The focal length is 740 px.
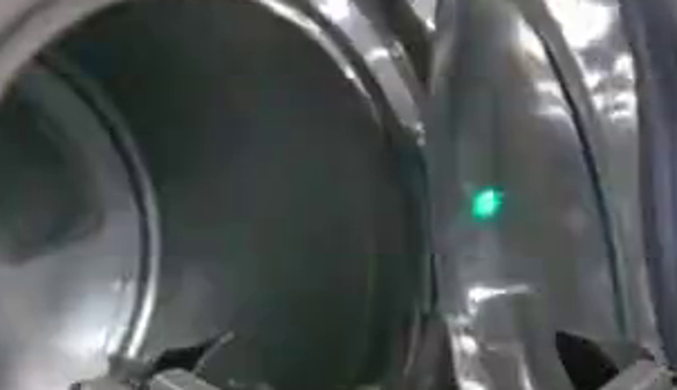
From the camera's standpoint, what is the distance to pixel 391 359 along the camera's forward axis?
66.8 centimetres

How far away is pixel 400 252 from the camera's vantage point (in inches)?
26.45

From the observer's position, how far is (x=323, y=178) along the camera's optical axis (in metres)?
0.631

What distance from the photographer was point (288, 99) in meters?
0.594

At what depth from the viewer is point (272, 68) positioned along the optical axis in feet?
1.890

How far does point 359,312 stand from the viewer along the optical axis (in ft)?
2.160

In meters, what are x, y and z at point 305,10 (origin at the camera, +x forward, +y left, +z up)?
(0.587, 0.025, 0.147)

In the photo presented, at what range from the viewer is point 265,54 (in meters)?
0.568

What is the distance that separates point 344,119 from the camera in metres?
0.629

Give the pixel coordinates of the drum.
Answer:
(209, 207)
